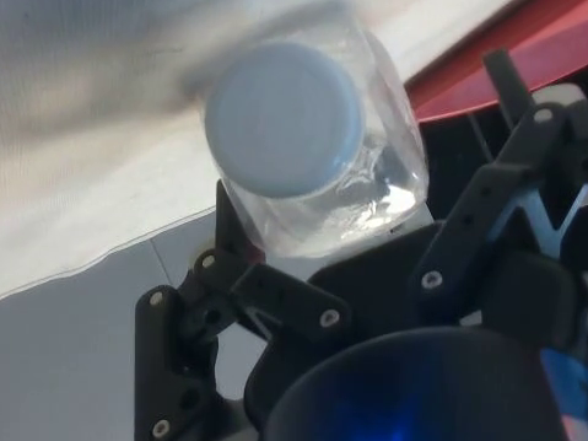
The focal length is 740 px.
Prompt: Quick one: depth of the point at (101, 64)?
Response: ~7in

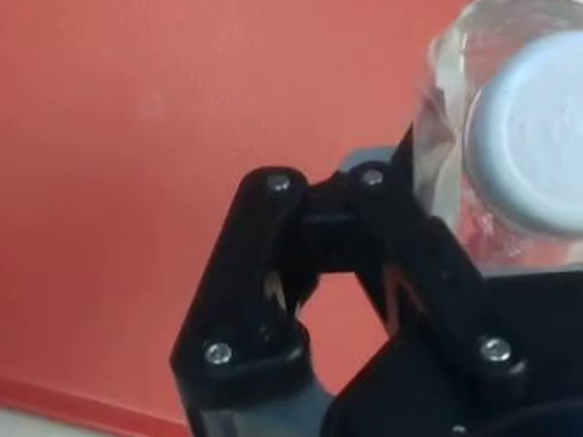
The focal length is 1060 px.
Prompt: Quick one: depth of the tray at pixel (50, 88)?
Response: ~17in

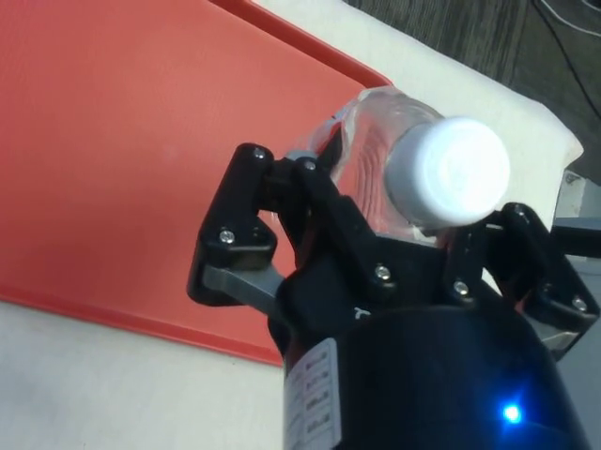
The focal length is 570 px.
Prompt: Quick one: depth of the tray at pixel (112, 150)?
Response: ~16in

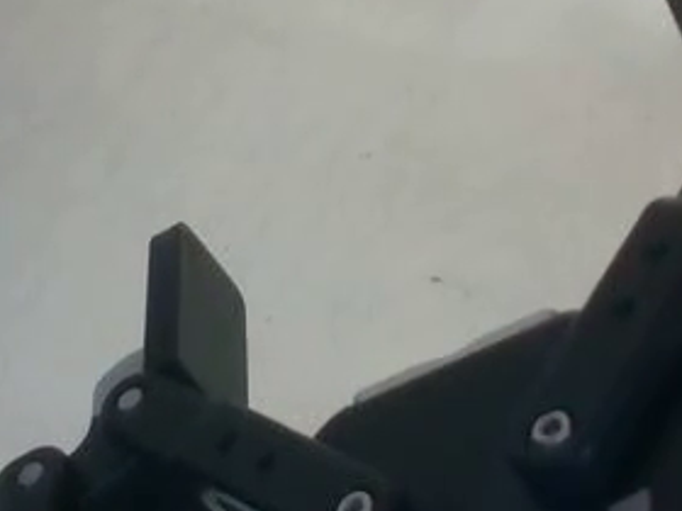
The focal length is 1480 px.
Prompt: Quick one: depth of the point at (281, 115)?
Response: ~16in

